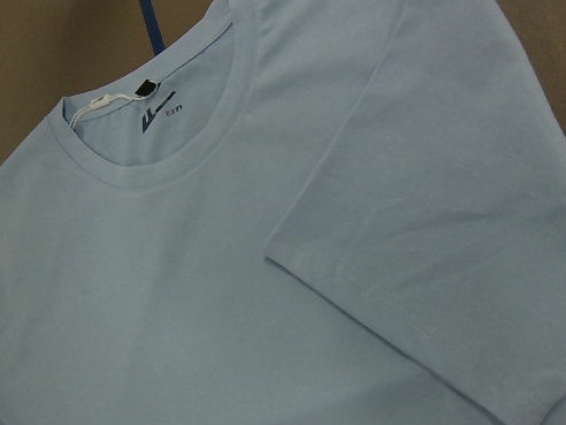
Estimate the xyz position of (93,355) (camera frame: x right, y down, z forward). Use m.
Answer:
(-0.138, 0.104, 0.382)

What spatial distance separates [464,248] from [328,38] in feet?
0.53

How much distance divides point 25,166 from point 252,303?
24.2 cm

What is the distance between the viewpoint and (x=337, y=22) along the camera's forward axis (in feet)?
1.16

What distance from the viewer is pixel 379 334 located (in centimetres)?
30.7

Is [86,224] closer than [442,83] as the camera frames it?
No

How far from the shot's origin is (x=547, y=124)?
0.953ft

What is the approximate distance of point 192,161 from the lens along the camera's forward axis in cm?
37.8

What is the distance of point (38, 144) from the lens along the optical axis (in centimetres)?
44.0

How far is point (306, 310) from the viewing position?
1.073 ft

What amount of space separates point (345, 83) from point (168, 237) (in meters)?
0.16

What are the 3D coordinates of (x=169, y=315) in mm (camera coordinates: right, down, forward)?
(-78, 71, 363)

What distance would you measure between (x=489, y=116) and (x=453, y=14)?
2.72 inches

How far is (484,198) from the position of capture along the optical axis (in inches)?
11.67

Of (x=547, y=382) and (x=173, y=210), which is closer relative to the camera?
(x=547, y=382)

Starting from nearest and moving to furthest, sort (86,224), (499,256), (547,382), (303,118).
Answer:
(547,382) < (499,256) < (303,118) < (86,224)

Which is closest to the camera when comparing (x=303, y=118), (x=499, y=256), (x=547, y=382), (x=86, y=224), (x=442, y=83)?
(x=547, y=382)

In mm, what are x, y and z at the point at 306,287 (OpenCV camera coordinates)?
(15, 46, 329)

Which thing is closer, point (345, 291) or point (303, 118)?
point (345, 291)

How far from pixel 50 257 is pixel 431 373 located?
11.72 inches

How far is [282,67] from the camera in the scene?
0.36 meters

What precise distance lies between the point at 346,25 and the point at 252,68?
0.229 feet

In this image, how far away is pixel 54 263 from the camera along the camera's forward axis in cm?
41.2
